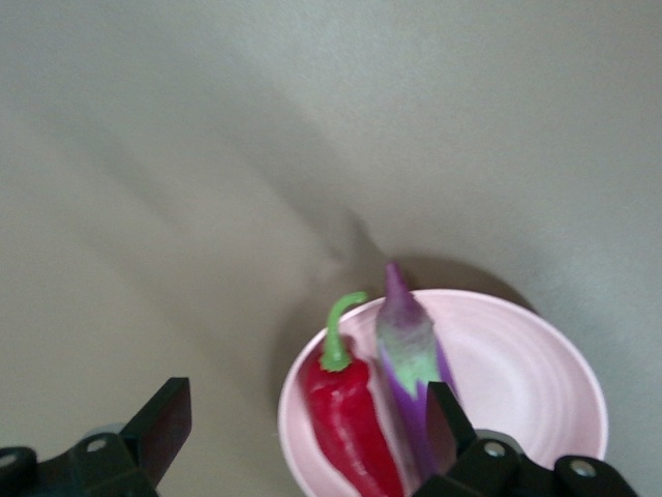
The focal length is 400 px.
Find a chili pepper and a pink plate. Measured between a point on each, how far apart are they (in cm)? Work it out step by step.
Chili pepper: at (341, 406), depth ~ 23.8 cm
Pink plate: at (528, 385), depth ~ 25.4 cm
Gap across the image ~ 11.9 cm
Depth gap = 25.4 - 23.8 = 1.6 cm
Straight-line distance = sqrt(gap across the image**2 + depth gap**2) = sqrt(11.9**2 + 1.6**2) = 12.0 cm
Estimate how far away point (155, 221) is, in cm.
27.1
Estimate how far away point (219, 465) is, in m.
0.320
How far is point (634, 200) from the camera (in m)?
0.225
